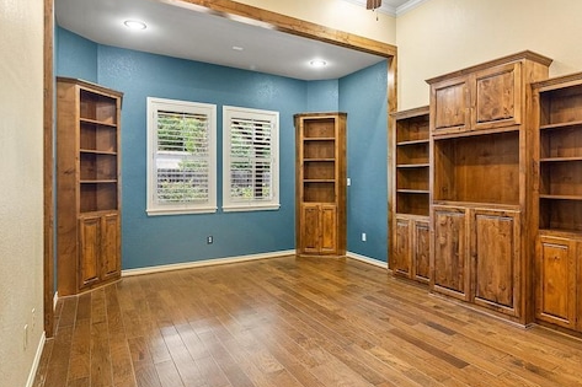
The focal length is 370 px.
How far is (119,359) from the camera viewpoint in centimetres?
285

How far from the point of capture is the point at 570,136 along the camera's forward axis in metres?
3.07

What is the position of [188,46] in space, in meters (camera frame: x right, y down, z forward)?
(-1.39, -2.05, 5.25)

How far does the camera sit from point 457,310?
3577 millimetres

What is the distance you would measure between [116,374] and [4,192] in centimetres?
147

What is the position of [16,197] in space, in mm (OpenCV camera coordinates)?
(-1469, 19, 2145)

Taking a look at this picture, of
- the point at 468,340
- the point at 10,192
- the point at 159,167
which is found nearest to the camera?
the point at 10,192

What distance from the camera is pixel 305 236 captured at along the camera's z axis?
21.2 feet

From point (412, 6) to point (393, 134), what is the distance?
5.61 feet

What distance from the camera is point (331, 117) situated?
639cm

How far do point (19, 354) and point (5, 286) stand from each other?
0.54m

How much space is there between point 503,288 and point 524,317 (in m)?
0.31

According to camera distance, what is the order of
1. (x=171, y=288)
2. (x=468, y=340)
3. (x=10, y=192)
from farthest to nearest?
(x=171, y=288) > (x=468, y=340) > (x=10, y=192)

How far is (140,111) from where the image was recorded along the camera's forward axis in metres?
5.51

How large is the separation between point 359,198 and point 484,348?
352 cm

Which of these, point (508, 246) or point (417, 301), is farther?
point (417, 301)

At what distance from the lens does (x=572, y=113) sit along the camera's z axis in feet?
9.97

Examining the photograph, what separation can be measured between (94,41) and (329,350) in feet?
16.2

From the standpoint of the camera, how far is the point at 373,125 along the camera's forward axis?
574 cm

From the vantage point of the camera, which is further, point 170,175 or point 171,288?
point 170,175

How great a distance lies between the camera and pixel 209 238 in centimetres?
592

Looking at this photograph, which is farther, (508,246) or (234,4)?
(234,4)

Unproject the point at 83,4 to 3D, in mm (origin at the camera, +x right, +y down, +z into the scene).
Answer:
(-2165, -2000, 4104)
